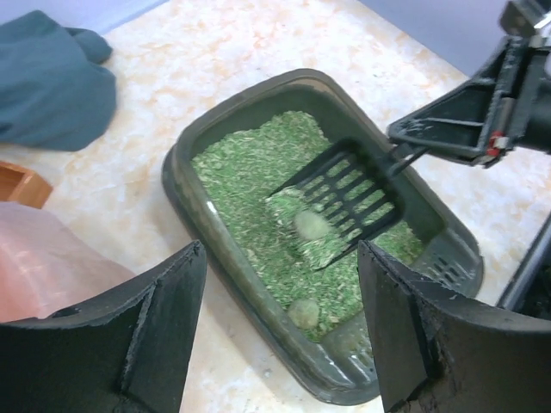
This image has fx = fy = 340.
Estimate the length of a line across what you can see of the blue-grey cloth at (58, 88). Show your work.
Real span ≈ 17.2 cm
Edges: (58, 24), (58, 150)
Span in the image = 150 - 24 = 126 px
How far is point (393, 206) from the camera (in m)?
0.433
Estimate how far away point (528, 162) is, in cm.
53.2
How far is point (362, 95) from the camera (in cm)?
54.9
